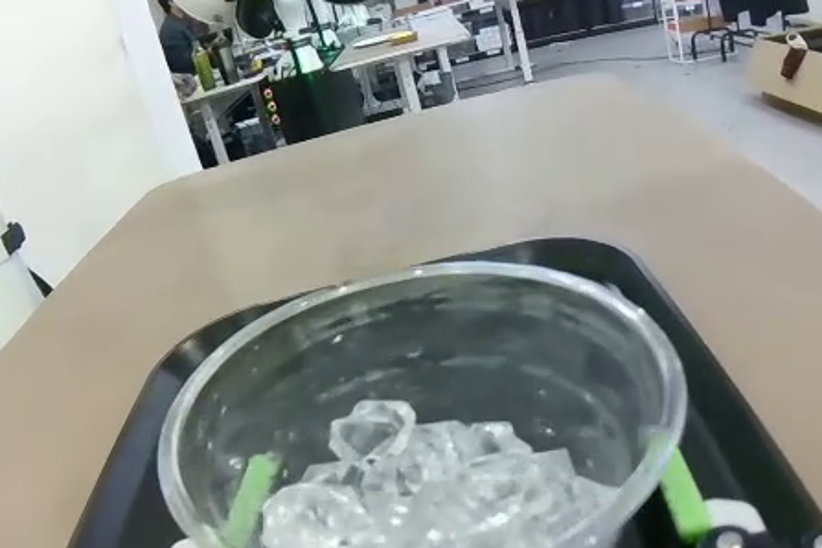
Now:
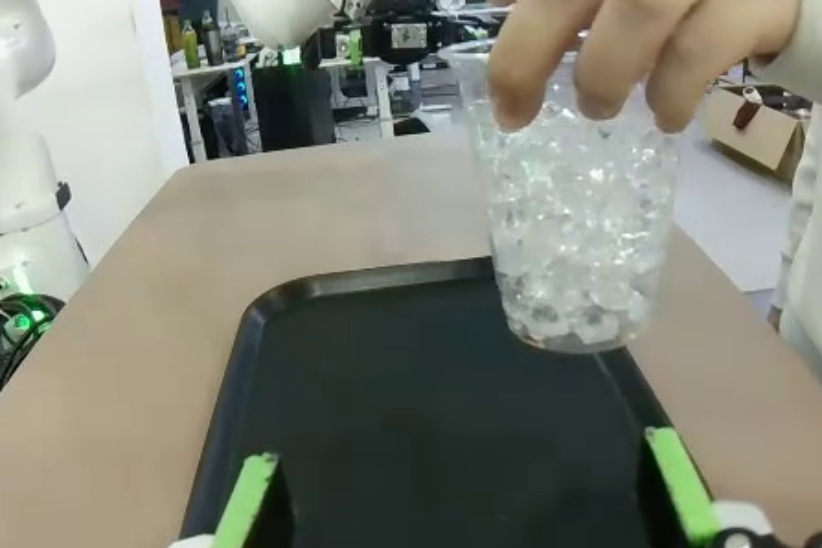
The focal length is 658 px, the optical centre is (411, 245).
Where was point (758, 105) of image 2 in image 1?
[804, 51]
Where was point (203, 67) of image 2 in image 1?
[219, 87]
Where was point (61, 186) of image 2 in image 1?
[11, 227]
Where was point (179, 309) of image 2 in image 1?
[97, 366]
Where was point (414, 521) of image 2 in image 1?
out of view
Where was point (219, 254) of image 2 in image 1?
[163, 286]
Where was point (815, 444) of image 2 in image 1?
out of view
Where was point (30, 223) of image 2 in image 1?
out of view
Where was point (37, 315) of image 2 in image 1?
out of view
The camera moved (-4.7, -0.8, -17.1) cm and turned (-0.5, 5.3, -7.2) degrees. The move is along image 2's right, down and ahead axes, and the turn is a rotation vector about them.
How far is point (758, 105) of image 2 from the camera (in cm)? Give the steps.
Match in image 1: (804, 51)
Lens distortion: too large to triangulate
Depth ~ 307.2 cm
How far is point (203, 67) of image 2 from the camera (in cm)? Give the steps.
Match in image 1: (219, 87)
Lens distortion: too large to triangulate
Depth ~ 266.9 cm
